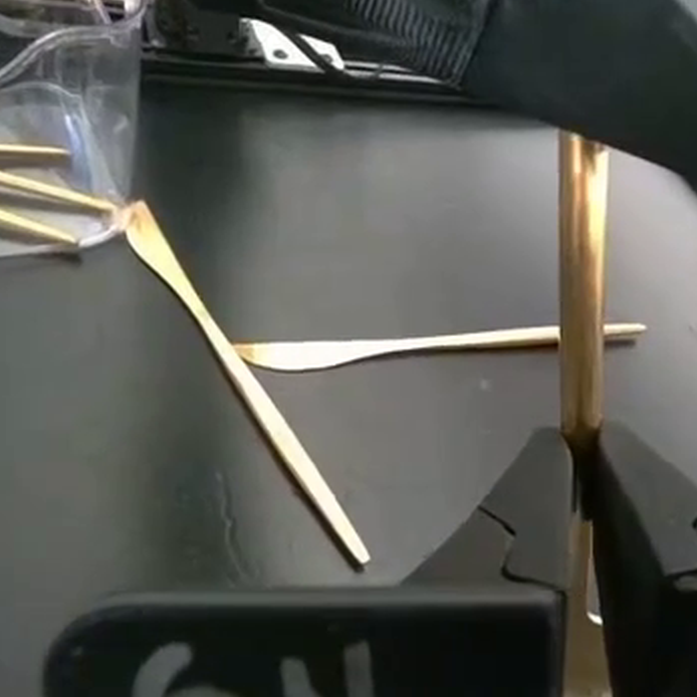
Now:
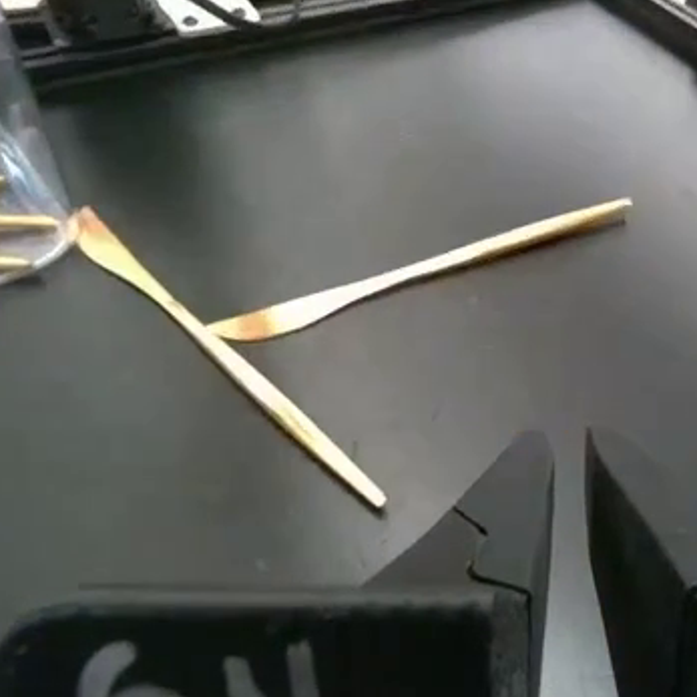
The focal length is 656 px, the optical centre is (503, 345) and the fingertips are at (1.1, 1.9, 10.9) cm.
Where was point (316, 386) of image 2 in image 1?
[321, 428]
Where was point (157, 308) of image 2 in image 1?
[188, 315]
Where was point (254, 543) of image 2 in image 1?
[234, 571]
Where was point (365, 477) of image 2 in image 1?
[352, 529]
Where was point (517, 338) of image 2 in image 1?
[515, 429]
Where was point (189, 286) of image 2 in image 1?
[221, 301]
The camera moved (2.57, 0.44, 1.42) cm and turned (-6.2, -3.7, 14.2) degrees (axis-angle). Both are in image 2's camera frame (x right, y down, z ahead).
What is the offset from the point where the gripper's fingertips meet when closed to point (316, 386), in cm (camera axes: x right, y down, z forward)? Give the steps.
Match in image 1: (321, 428)
Lens distortion: small
With the camera's turn undone = (321, 428) rotated by (6.2, 3.7, -14.2) degrees = (384, 392)
Disparity in x = 384 − 316 = 68 px
Pixels from centre = 384 − 503 = -119 px
Depth = (focal length × move right − pixels from centre × move ahead) / disparity = (656 × 2.57 − (-119) × 1.42) / 68 = (1685.92 − (-168.98)) / 68 = 1854.9 / 68 = 27.3 cm
Right of the camera = (x − centre x) × depth / focal length = (316 − 503) × 27.3 / 656 = -7.8 cm
Down from the camera = (y − centre y) × depth / focal length = (386 − 345) × 27.3 / 656 = 1.7 cm
Offset = (right, down, depth) − fingertips = (-7.8, 1.7, 27.3) − (1.1, 1.9, 10.9) = (-8.9, -0.2, 16.4) cm
If I closed now, would that point be between the fingertips? no
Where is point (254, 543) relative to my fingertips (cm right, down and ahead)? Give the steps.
Match in image 1: (234, 571)
Lens distortion: small
With the camera's turn undone = (234, 571) rotated by (6.2, 3.7, -14.2) degrees = (341, 541)
Disparity in x = 341 − 254 = 87 px
Pixels from centre = 341 − 503 = -162 px
Depth = (focal length × move right − pixels from centre × move ahead) / disparity = (656 × 2.57 − (-162) × 1.42) / 87 = (1685.92 − (-230.04)) / 87 = 1915.96 / 87 = 22.0 cm
Right of the camera = (x − centre x) × depth / focal length = (254 − 503) × 22.0 / 656 = -8.4 cm
Down from the camera = (y − centre y) × depth / focal length = (543 − 345) × 22.0 / 656 = 6.6 cm
Offset = (right, down, depth) − fingertips = (-8.4, 6.6, 22.0) − (1.1, 1.9, 10.9) = (-9.5, 4.7, 11.1) cm
If I closed now, would that point be between the fingertips? no
